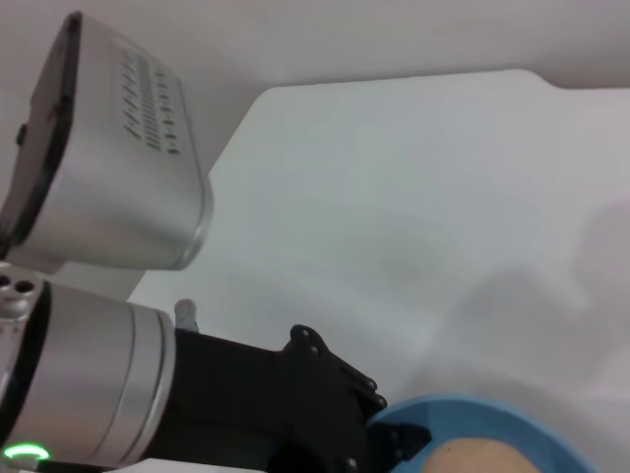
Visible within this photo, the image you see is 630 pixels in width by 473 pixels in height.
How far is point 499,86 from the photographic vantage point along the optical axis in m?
0.509

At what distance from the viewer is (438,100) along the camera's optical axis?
55.0 centimetres

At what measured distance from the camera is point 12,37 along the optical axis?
0.791m

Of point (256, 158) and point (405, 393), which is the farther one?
point (256, 158)

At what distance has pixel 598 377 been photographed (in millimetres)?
336

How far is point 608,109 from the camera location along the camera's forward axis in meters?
0.428

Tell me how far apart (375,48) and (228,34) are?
0.656 ft

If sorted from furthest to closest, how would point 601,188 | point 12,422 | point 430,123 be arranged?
1. point 430,123
2. point 601,188
3. point 12,422

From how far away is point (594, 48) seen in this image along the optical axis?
457 millimetres

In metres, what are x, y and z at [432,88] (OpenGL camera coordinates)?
(0.105, 0.141, -0.565)

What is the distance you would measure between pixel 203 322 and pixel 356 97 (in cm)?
28.5

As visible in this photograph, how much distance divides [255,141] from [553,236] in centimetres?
41.9

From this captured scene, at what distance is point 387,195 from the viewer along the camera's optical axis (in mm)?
525

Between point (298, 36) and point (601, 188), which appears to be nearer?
point (601, 188)

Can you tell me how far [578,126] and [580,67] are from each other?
0.074 meters

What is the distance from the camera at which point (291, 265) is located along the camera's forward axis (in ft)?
1.822

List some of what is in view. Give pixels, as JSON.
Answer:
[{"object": "pastry", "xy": [468, 458]}]

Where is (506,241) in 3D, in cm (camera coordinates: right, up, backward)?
(13.0, -0.3, -42.1)
